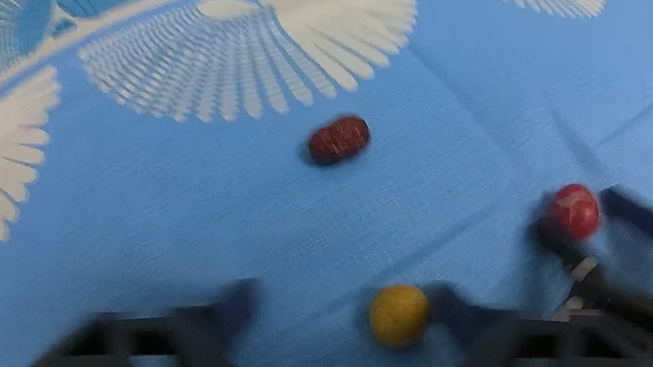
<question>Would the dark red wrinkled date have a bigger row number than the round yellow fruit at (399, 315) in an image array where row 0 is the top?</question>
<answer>no</answer>
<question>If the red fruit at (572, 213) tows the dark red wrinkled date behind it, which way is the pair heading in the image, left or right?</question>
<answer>right</answer>
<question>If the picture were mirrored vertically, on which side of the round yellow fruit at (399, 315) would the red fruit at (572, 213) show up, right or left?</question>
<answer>right</answer>
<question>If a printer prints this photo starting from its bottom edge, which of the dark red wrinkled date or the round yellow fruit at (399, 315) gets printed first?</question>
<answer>the round yellow fruit</answer>
